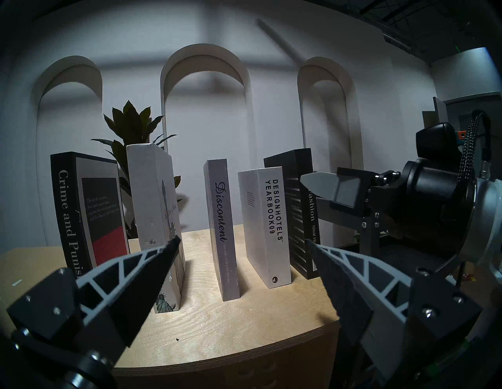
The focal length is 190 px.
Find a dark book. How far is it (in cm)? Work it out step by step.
Location: (295, 162)
Opposite edges: (286, 151), (300, 273)
Span in the image = √((300 − 286)² + (273 − 151)²) = 123 px
Actual span ≈ 25.2 cm
Distance = focal length × actual span ÷ span in the image = 190 × 25.2 ÷ 123 = 38.9 cm
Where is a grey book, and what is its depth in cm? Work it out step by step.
Location: (215, 168)
Opposite edges: (214, 159), (228, 300)
Span in the image = √((228 − 214)² + (300 − 159)²) = 142 px
Actual span ≈ 23.9 cm
Distance = focal length × actual span ÷ span in the image = 190 × 23.9 ÷ 142 = 32.0 cm
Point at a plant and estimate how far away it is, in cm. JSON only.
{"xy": [131, 126], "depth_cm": 118.5}
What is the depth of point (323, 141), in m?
2.142
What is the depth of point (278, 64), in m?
1.753
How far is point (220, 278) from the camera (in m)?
0.318
